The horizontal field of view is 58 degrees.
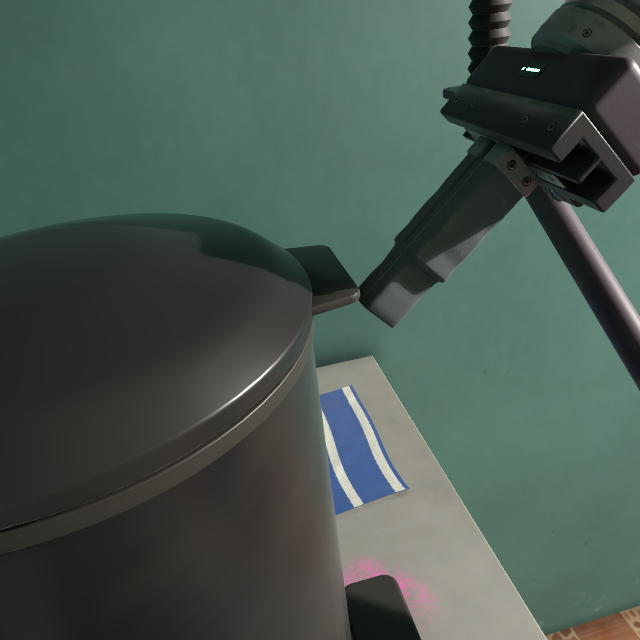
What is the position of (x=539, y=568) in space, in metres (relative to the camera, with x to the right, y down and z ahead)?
(0.476, 0.539, 1.262)

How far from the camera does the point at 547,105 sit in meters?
0.259

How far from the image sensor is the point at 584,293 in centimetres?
44.4

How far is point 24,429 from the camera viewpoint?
0.596ft

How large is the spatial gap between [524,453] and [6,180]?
943mm

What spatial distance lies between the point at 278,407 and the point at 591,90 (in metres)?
0.183

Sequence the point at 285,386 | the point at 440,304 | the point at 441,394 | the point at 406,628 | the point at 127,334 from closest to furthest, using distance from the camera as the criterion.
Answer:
the point at 127,334 < the point at 285,386 < the point at 406,628 < the point at 440,304 < the point at 441,394

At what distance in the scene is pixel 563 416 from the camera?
3.486 feet

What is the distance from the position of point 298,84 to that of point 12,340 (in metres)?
0.571

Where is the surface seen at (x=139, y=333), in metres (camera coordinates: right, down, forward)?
(-0.066, 0.005, 0.214)

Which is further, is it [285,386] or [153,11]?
[153,11]

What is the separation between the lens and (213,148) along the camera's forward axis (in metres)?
0.705

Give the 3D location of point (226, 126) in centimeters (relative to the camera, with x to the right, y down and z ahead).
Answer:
(-11.2, -23.2, 69.7)

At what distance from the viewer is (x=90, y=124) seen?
661 mm

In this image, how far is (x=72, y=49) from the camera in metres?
0.624

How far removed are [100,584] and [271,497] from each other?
2.85 inches

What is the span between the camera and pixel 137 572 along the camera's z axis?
20.7 centimetres

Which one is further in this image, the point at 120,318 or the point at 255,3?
the point at 255,3

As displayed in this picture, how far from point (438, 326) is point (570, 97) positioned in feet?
2.196

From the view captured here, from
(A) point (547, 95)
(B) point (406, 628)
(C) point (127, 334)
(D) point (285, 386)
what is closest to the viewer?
(C) point (127, 334)

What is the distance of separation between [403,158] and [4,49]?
47.3cm

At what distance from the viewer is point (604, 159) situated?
251mm

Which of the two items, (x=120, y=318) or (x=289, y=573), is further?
(x=289, y=573)
